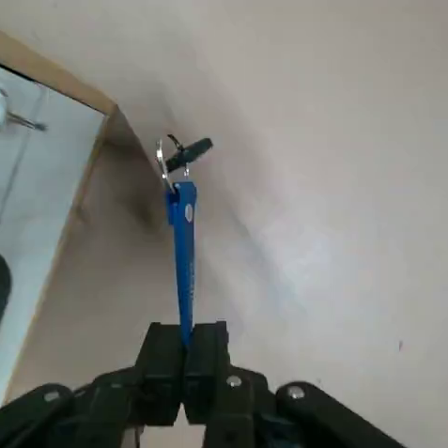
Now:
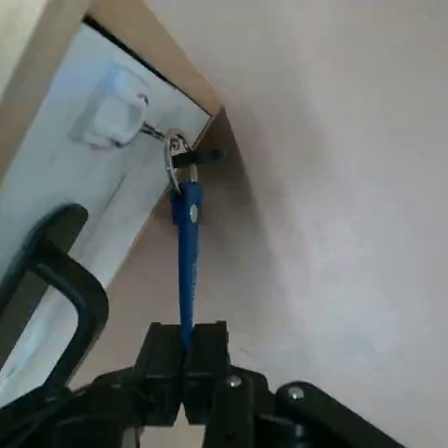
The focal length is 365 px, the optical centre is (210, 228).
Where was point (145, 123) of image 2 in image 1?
[11, 114]
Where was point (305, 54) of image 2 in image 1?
[176, 44]
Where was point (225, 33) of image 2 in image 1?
[103, 38]
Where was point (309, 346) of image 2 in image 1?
[241, 301]
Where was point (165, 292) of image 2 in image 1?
[102, 283]
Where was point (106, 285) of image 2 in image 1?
[44, 288]
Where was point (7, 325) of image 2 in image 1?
out of view
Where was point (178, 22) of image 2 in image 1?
[59, 35]
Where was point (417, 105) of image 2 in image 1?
[279, 71]
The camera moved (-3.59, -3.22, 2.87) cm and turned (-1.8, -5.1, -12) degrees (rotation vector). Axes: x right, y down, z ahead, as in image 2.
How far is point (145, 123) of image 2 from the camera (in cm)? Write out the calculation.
In image 1: (11, 114)
Lens distortion: small
Without the rotation = (11, 114) rotated by (1.8, 5.1, 12) degrees = (77, 72)
Shift in x = 77 − 145 = -68 px
Pixels from centre = 77 − 210 = -133 px
Depth = (focal length × move right − pixels from centre × move ahead) / shift = (365 × (-3.59) − (-133) × 2.87) / (-68) = (-1310.35 − (-381.71)) / (-68) = -928.64 / (-68) = 13.7 cm
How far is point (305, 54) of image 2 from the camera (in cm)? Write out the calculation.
In image 1: (176, 44)
Lens distortion: small
Without the rotation = (176, 44) rotated by (1.8, 5.1, 12) degrees = (249, 30)
Shift in x = 249 − 305 = -56 px
Pixels from centre = 249 − 210 = 39 px
Depth = (focal length × move right − pixels from centre × move ahead) / shift = (365 × (-3.59) − 39 × 2.87) / (-56) = (-1310.35 − 111.93) / (-56) = -1422.28 / (-56) = 25.4 cm
